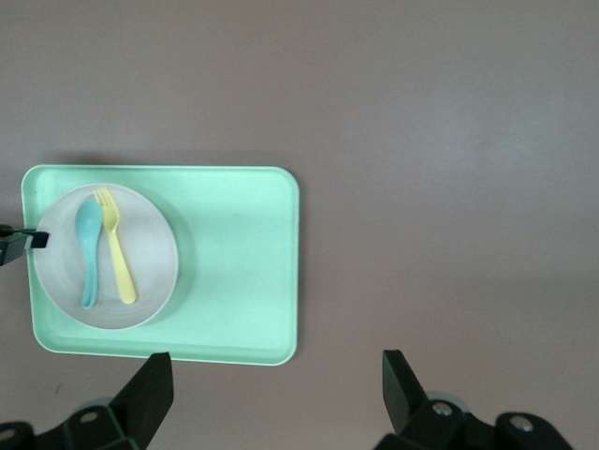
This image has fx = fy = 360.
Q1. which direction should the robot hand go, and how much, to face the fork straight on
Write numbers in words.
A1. Left by twenty-four centimetres, up by three centimetres.

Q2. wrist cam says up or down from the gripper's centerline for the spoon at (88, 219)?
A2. Up.

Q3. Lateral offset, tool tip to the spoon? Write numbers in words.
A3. Left by twenty-six centimetres.

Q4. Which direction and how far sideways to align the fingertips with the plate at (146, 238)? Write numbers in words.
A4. Left by nineteen centimetres.

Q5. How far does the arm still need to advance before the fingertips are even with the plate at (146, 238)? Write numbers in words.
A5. Thirty-three centimetres.

